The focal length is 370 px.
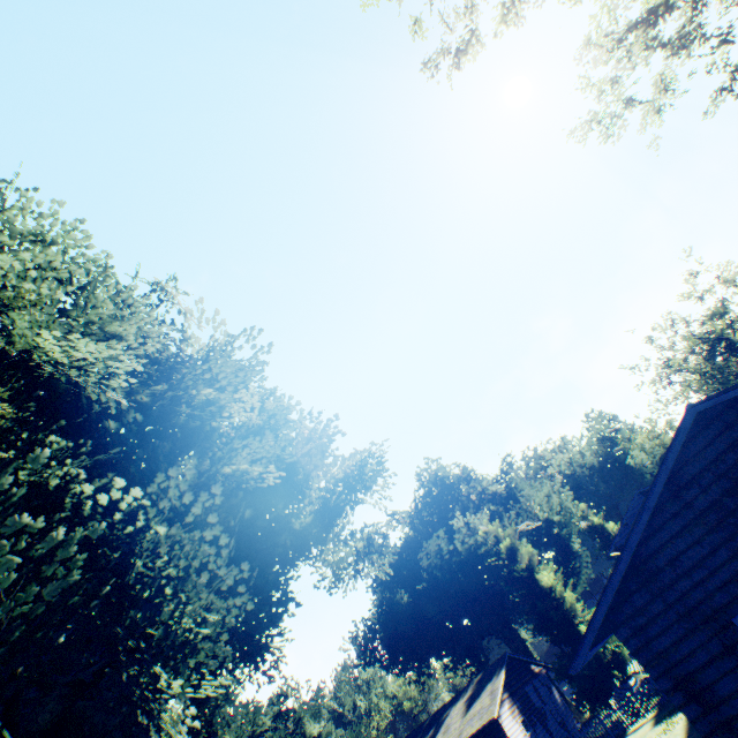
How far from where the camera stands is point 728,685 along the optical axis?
733 cm

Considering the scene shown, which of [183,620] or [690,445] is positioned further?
[183,620]

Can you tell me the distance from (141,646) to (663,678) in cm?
1568

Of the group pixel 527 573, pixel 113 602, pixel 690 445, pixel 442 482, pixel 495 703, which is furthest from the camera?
pixel 442 482

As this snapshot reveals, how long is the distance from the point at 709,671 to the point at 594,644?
2057 millimetres

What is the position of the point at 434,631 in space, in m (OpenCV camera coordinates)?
(6.57, 26.44, 37.19)

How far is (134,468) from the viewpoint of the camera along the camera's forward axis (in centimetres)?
1886

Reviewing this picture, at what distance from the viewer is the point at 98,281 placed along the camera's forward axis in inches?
761

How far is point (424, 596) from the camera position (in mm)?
39750

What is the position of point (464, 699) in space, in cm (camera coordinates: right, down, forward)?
(701, 2433, 2717)

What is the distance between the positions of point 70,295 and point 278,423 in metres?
16.1

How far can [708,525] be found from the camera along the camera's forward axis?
823 centimetres

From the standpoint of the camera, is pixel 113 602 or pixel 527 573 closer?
pixel 113 602

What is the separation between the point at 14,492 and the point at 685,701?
18695mm

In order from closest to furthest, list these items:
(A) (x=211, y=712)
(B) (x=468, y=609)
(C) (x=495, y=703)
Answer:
(C) (x=495, y=703)
(A) (x=211, y=712)
(B) (x=468, y=609)

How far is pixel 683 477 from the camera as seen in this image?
874 cm

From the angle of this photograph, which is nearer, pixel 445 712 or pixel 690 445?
pixel 690 445

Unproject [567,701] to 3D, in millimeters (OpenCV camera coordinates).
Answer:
(19844, 33189, 36812)

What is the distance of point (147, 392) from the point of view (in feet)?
68.2

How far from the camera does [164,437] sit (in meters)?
21.5

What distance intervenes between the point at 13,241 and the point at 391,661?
148ft

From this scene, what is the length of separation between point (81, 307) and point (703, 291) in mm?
54490

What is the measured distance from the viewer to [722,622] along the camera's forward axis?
7.64m
